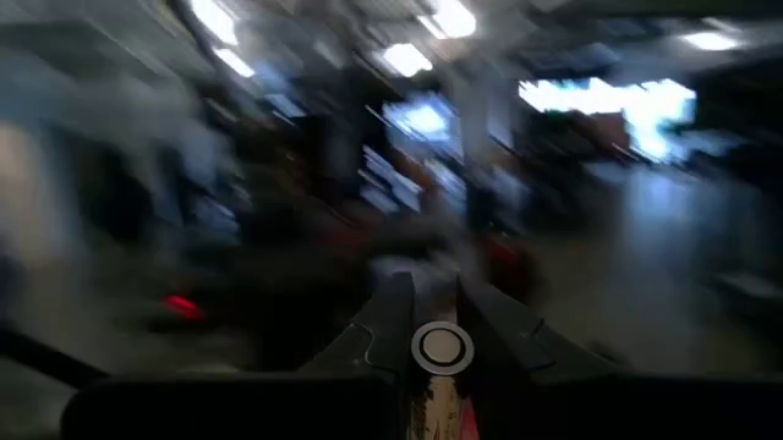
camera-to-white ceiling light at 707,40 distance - 3.30 m
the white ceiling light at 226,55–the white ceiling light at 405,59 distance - 1.70 m
